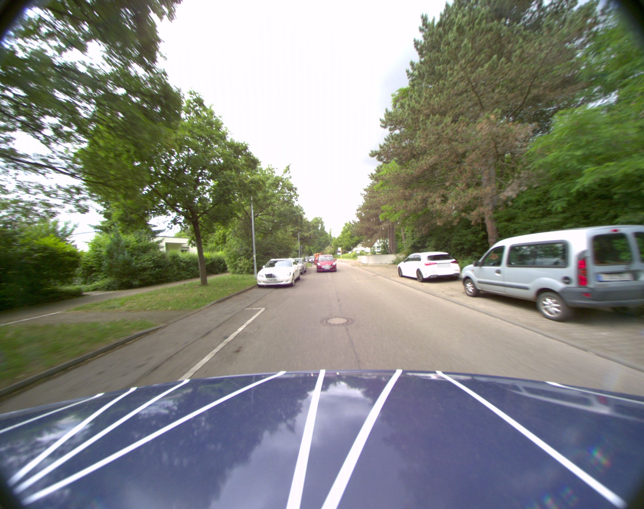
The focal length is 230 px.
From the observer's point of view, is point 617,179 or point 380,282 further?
point 380,282

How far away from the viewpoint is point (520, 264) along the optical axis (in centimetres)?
551

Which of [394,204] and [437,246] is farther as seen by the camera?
[437,246]

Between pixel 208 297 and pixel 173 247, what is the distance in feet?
72.2

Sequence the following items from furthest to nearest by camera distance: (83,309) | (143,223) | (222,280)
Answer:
(222,280) → (143,223) → (83,309)

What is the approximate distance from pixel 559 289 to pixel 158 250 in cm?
2114

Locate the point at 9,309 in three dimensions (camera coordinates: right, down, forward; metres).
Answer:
(-10.77, 1.79, 7.76)

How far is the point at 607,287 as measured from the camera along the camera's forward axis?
3.82 metres

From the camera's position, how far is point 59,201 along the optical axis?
5.73 metres

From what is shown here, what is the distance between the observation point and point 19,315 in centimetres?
751

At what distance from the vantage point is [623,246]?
387cm

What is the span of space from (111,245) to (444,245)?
20760 millimetres

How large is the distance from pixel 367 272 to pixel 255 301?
1335cm

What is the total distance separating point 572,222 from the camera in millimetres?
8361

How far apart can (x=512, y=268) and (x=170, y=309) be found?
32.3 feet

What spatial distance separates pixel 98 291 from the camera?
12689 millimetres

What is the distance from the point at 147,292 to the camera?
11726 millimetres

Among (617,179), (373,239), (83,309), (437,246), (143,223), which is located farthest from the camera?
(373,239)

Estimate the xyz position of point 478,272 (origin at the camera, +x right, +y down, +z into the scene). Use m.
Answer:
(4.42, 0.44, 6.44)

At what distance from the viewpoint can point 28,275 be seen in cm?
823

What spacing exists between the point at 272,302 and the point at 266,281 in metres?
2.82

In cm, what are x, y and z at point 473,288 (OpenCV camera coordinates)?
(464, 97, 698)
